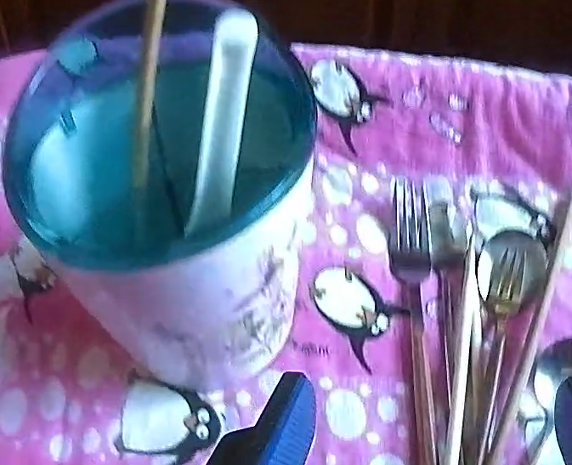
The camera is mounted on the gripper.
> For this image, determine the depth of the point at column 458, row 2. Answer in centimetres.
80.6cm
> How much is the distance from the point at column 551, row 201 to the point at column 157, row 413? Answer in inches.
10.1in
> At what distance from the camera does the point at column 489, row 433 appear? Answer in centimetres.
21.0cm
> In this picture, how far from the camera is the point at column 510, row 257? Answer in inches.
10.5in
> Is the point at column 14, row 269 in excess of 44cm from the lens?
No
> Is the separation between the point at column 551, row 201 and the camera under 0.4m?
Yes
